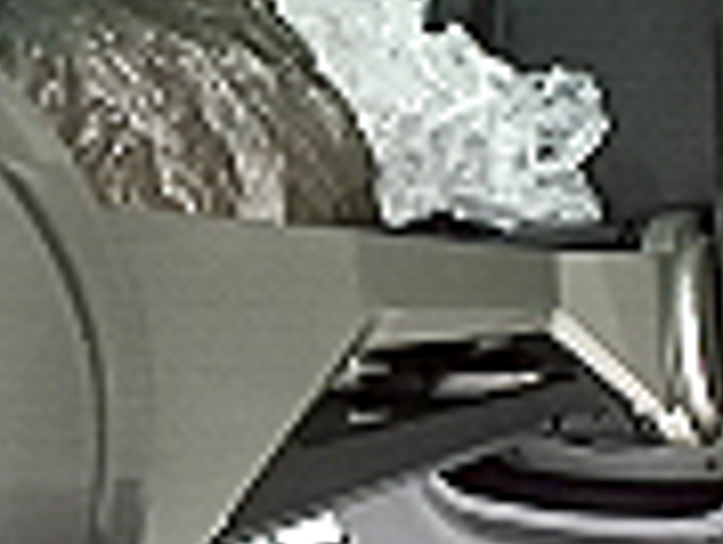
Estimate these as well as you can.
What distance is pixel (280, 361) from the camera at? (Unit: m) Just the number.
0.16
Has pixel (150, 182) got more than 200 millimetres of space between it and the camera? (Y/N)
Y
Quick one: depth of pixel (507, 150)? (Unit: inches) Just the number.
16
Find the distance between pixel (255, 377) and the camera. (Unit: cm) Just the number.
15
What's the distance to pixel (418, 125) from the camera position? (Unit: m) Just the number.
0.39
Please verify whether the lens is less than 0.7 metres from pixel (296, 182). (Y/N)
Y
